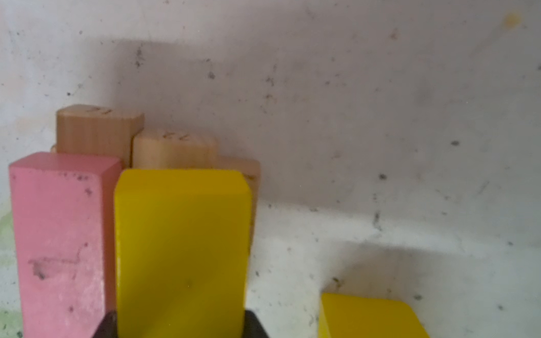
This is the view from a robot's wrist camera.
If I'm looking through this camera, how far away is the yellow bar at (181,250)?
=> 7.6 cm
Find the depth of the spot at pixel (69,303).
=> 9.3 cm
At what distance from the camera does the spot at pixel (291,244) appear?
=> 13.7 cm
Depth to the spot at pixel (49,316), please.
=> 9.5 cm
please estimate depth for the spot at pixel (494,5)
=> 11.8 cm
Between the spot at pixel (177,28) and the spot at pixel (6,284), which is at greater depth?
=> The spot at pixel (6,284)
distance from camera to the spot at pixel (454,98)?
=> 12.5 cm
